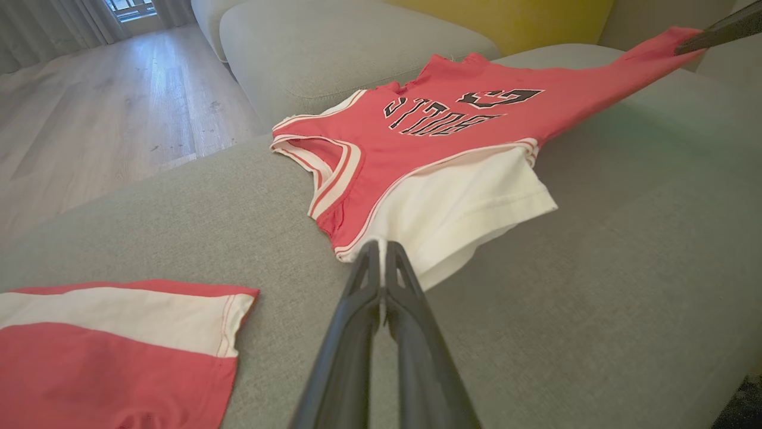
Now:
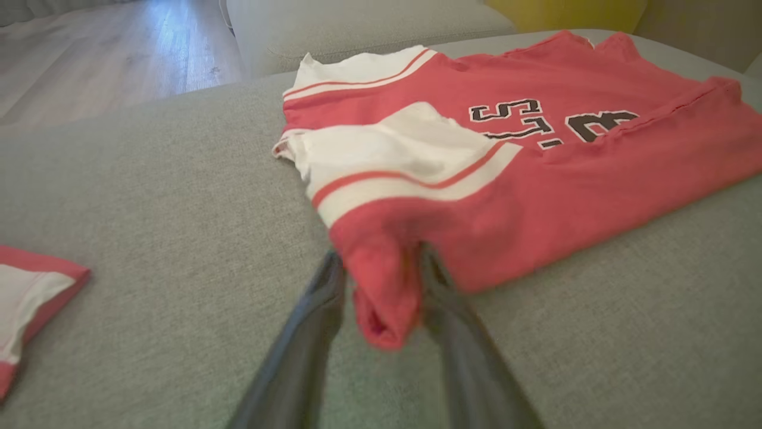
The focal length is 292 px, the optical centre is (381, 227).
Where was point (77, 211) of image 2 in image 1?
[220, 251]
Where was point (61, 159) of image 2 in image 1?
[178, 212]
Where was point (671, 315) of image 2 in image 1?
[646, 273]
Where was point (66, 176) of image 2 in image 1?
[193, 225]
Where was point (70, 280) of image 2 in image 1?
[252, 298]
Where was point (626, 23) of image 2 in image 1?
[592, 31]
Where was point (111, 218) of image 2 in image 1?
[251, 253]
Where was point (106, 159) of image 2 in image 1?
[218, 208]
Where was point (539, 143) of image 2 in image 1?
moved
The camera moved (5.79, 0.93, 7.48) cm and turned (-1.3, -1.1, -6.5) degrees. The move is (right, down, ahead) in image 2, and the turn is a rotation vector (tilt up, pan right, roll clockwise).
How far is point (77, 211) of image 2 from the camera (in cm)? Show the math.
In image 1: (220, 251)
Lens distortion: too large to triangulate
Estimated depth ≈ 17.4 cm
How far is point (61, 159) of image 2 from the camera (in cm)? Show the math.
In image 1: (178, 212)
Lens distortion: too large to triangulate
Estimated depth ≈ 21.7 cm
